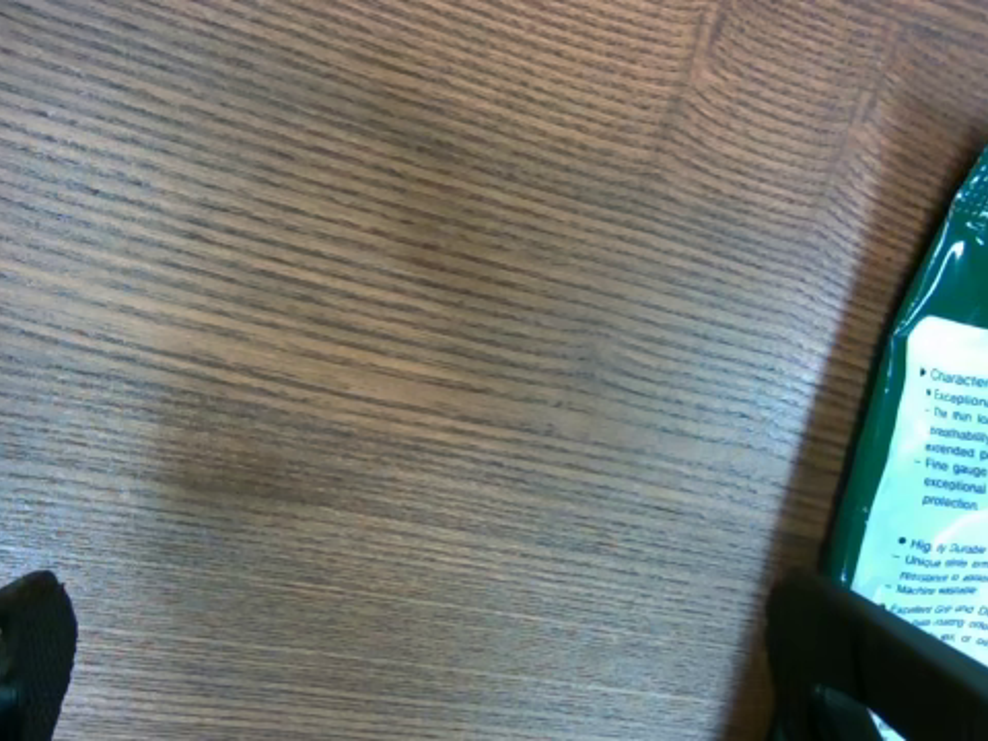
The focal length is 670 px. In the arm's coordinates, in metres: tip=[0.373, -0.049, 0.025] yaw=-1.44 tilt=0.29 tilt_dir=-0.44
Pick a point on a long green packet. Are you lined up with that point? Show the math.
Long green packet: pixel (951, 546)
Spot straight below the gripper: (385, 502)
Error right in the image ≈ 0.119 m
Error up in the image ≈ -0.012 m
Image right, in the arm's axes = (cos(yaw), sin(yaw)) = (cos(-1.44), sin(-1.44)) = (0.130, -0.991)
Image up, in the arm's axes = (-sin(yaw), cos(yaw)) = (0.991, 0.130)
Move = error right * image right + error up * image up = 0.119 * (0.130, -0.991) + (-0.012) * (0.991, 0.130) = (0.004, -0.119) m
Target = tip + move = (0.373, -0.049) + (0.004, -0.119) = (0.377, -0.168) m
Length of the move = sqrt(0.004^2 + (-0.119)^2) = 0.119 m
Lined up (within 0.02 m)? 0.119 >= 0.02, so no
